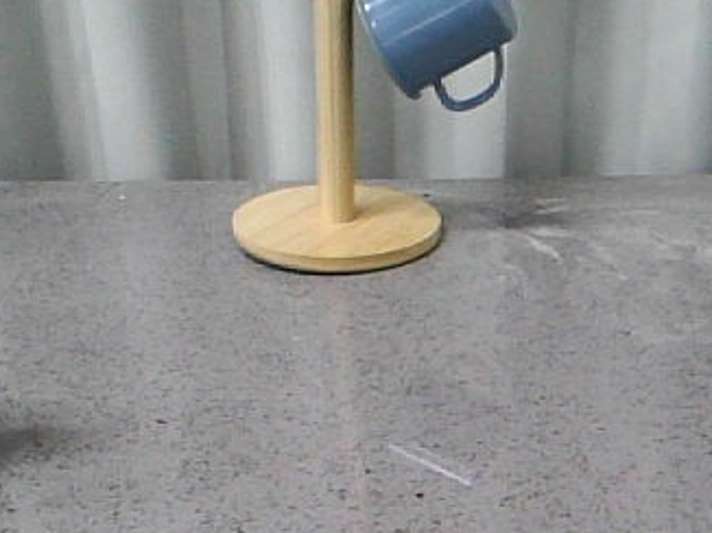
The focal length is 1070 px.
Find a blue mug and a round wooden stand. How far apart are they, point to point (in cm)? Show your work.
Blue mug: at (437, 7), depth ≈ 56.2 cm
Round wooden stand: at (282, 230), depth ≈ 63.9 cm
Difference in the image plane ≈ 13.7 cm
Depth difference = 63.9 − 56.2 = 7.7 cm
Straight-line distance = √(difference in the image plane² + depth difference²) = √(13.7² + 7.7²) = 15.7 cm
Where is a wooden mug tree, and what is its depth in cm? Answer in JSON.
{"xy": [341, 223], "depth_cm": 64.9}
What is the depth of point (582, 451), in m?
0.43
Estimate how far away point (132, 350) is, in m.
0.53
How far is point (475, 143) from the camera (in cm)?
78.5
